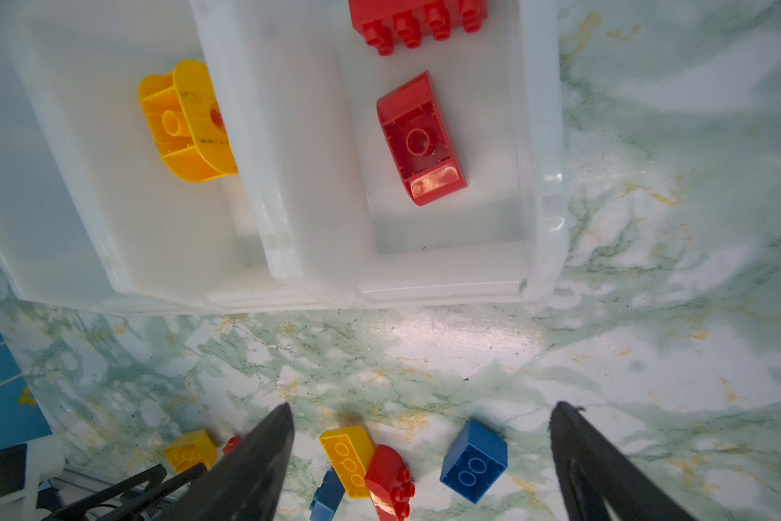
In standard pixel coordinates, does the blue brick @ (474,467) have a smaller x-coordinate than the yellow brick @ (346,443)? no
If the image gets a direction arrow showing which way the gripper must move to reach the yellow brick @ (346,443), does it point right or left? left
